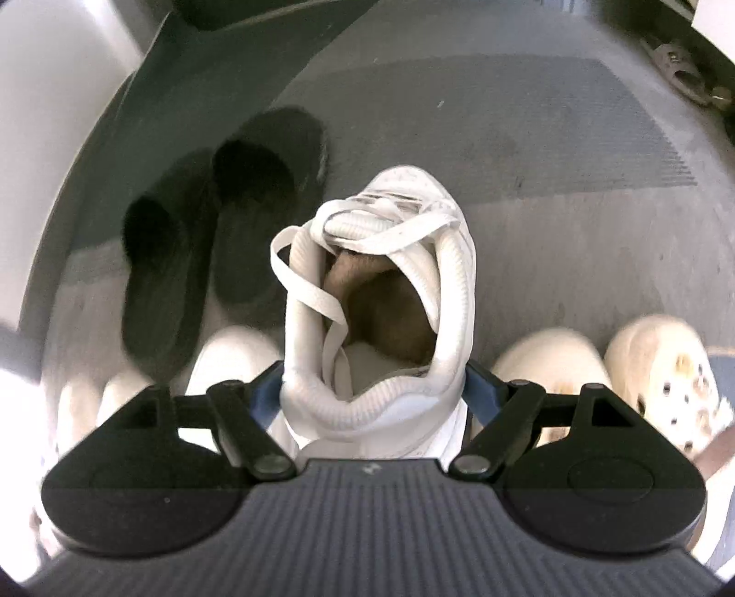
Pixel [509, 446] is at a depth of 6 centimetres.
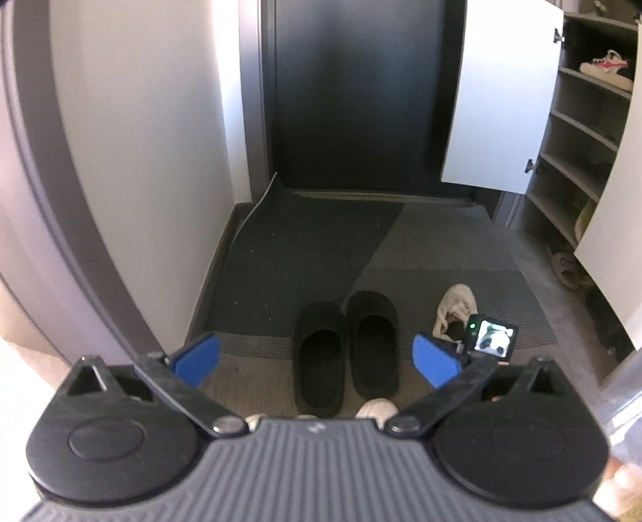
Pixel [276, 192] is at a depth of 114 centimetres.
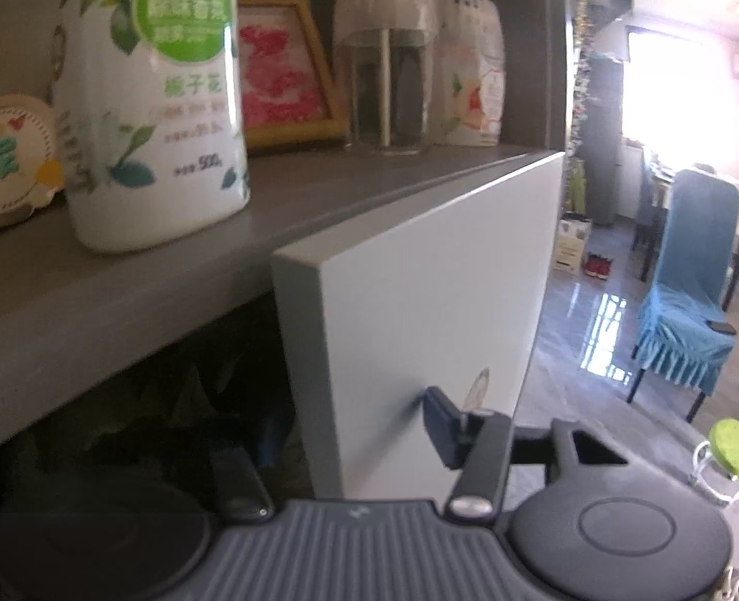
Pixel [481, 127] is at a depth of 31 centimetres.
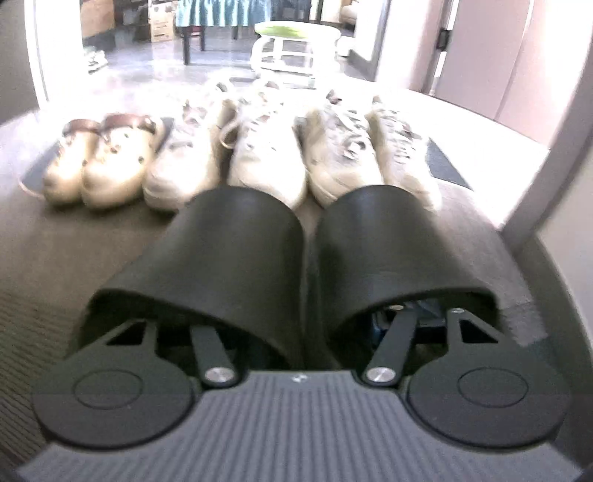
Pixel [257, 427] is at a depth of 4 centimetres.
